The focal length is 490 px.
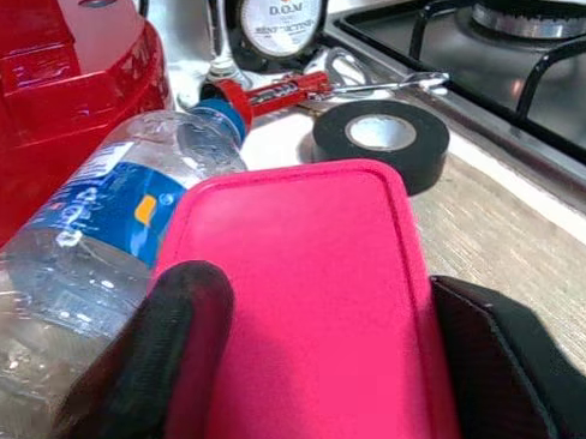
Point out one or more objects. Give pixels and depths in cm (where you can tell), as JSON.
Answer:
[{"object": "black tape roll", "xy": [381, 138], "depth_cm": 26.5}, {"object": "pink lid", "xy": [311, 313], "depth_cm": 10.4}, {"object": "clear plastic water bottle", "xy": [77, 265]}]

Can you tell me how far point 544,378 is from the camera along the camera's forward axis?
6.2 centimetres

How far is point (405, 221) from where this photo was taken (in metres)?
0.123

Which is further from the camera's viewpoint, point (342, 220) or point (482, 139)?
point (482, 139)

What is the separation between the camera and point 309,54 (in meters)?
0.369

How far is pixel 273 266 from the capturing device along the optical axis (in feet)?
0.386

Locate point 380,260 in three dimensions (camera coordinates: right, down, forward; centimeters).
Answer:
(2.0, 1.0, 11.3)

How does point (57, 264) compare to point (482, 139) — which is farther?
point (482, 139)

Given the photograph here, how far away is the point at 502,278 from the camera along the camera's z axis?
8.18 inches

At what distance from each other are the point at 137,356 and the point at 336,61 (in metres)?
0.331

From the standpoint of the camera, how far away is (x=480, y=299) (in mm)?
84

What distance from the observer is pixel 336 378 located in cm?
9.1

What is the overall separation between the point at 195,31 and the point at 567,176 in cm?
28.2

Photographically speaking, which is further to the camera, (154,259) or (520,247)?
(520,247)

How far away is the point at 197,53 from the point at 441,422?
345 millimetres

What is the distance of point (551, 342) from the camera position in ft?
0.228

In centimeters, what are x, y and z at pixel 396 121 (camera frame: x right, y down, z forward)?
(5.8, -5.5, 27.6)

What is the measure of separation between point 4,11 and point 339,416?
216 mm
